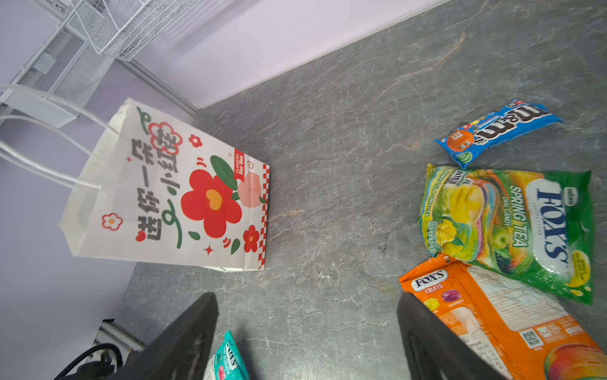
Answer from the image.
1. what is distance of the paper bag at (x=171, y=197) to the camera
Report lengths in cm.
28.3 centimeters
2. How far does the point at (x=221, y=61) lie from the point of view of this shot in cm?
68.0 centimeters
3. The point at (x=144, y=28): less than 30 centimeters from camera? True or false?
false
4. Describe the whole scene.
A grey, stone-patterned surface holds a flowered paper bag on the left and a blue M&M's packet above green and orange Fox's packets on the right. Part of a teal packet shows at the bottom, near two blurry dark gripper fingers. A white wire rack stands by a pale wall at the top left.
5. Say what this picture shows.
A white paper bag with red flowers lies on a grey surface, with several colourful sweet packets across from it.
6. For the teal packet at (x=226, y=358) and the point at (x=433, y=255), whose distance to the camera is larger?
the teal packet at (x=226, y=358)
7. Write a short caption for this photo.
Gift bag and sweet packets on grey surface
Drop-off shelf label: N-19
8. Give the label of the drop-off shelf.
N-19
